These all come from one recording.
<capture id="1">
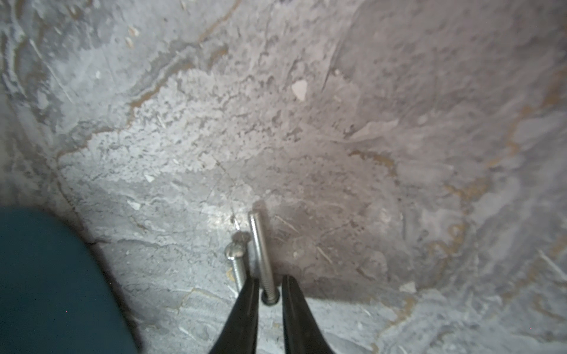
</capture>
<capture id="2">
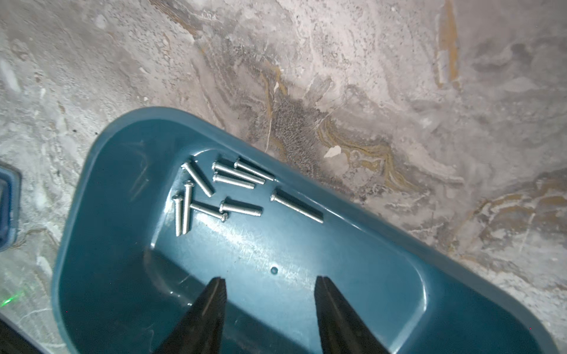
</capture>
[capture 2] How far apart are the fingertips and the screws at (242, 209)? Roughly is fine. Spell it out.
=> Seven centimetres.
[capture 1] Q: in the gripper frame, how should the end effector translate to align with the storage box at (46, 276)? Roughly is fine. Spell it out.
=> Left: eleven centimetres and up: one centimetre.
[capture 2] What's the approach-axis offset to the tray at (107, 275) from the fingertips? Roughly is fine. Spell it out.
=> Four centimetres.
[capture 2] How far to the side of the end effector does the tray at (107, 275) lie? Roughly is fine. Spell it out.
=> Left: twelve centimetres.
